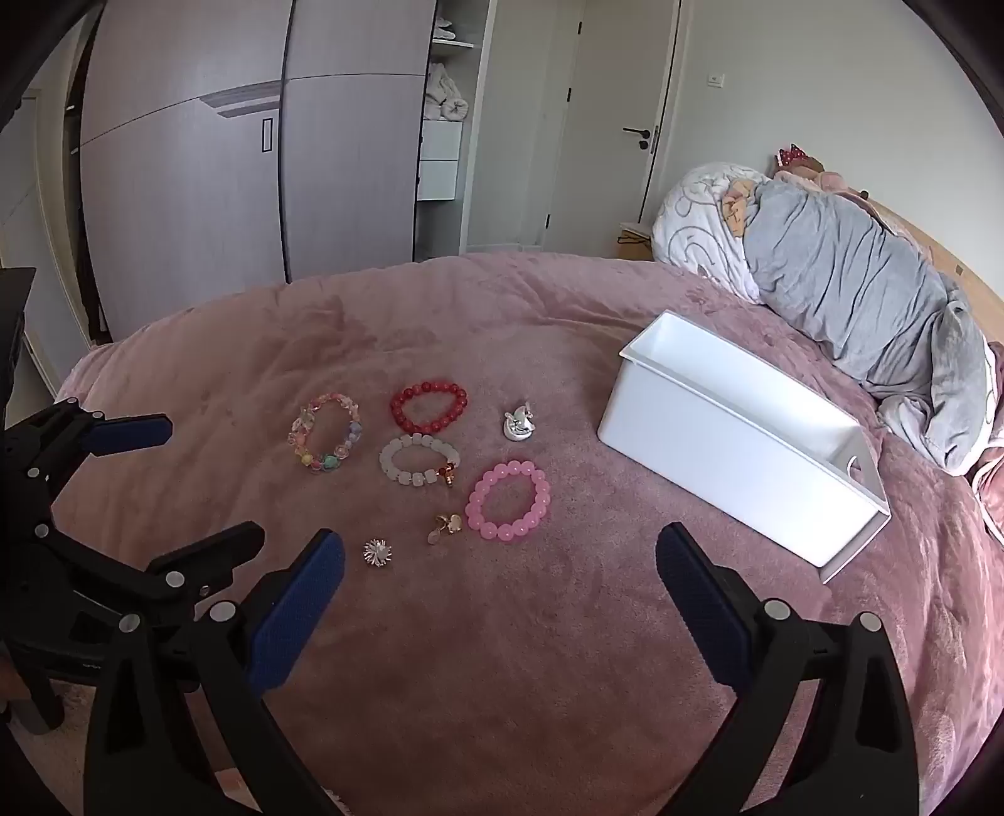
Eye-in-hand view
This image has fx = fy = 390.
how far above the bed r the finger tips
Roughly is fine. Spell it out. thirteen centimetres
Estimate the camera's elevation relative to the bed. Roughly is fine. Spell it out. twenty-four centimetres
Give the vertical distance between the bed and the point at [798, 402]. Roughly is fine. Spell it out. seven centimetres
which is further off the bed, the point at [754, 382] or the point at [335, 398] the point at [754, 382]
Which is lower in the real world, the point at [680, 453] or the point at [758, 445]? the point at [680, 453]
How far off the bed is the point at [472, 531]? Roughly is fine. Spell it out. zero centimetres
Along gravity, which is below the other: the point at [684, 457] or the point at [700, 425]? the point at [684, 457]
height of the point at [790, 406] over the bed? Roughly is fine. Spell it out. six centimetres
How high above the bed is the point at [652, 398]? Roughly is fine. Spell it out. seven centimetres
